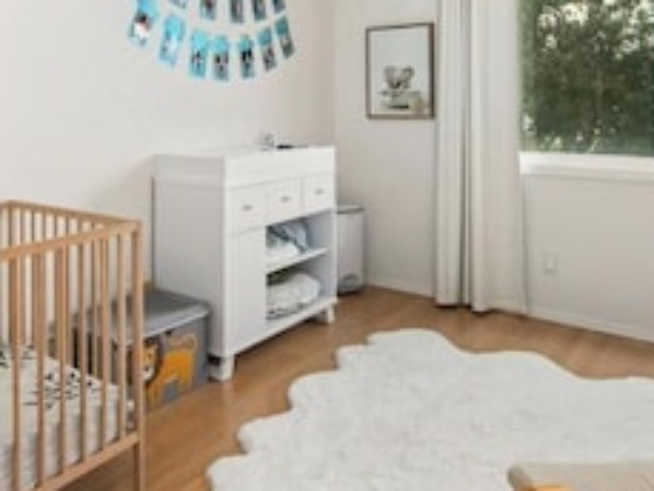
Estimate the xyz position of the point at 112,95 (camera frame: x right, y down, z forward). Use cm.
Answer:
(-96, -67, 296)

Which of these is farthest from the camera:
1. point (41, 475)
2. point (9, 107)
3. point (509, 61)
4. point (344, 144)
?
point (344, 144)

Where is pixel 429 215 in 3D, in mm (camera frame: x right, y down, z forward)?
(582, -224, 4371)

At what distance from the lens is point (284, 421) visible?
273cm

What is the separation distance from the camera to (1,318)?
102 inches

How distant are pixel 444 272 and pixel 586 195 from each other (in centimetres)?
86

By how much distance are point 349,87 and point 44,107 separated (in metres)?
2.28

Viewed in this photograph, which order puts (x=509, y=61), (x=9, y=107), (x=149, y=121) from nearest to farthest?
(x=9, y=107) < (x=149, y=121) < (x=509, y=61)

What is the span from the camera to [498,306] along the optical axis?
13.8 ft

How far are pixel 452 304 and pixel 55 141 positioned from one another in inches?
96.5

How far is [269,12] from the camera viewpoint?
12.8 feet

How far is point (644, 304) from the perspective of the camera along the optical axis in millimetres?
3854

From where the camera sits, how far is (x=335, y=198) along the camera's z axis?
421 cm

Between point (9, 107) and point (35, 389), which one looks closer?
point (35, 389)

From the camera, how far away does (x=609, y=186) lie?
12.6 ft

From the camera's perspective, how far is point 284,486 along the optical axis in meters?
2.33

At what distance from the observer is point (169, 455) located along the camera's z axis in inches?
99.4

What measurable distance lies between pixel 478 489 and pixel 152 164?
6.22ft

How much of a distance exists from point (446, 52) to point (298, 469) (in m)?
2.50

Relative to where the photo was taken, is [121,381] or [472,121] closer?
[121,381]

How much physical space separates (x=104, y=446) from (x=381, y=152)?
9.05 feet

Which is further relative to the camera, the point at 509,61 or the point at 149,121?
the point at 509,61

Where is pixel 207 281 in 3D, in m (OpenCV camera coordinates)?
(-0.55, 0.13, 3.16)
